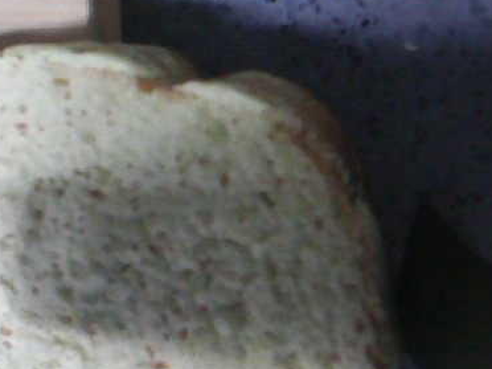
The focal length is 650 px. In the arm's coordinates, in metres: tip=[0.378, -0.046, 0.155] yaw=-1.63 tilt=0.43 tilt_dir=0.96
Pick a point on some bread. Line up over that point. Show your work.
Bread: pixel (81, 241)
Where the gripper would land: (212, 252)
Error right in the picture ~ -0.029 m
Error up in the picture ~ -0.001 m
Picture right, in the arm's axes = (cos(yaw), sin(yaw)) = (cos(-1.63), sin(-1.63)) = (-0.059, -0.998)
Picture up, in the arm's axes = (-sin(yaw), cos(yaw)) = (0.998, -0.059)
Move = error right * picture right + error up * picture up = -0.029 * (-0.059, -0.998) + (-0.001) * (0.998, -0.059) = (0.001, 0.029) m
Goal = tip + move = (0.378, -0.046) + (0.001, 0.029) = (0.379, -0.017) m
Distance to move = sqrt(0.001**2 + 0.029**2) = 0.029 m
Lined up to begin with (within 0.02 m)? 0.029 >= 0.02, so no
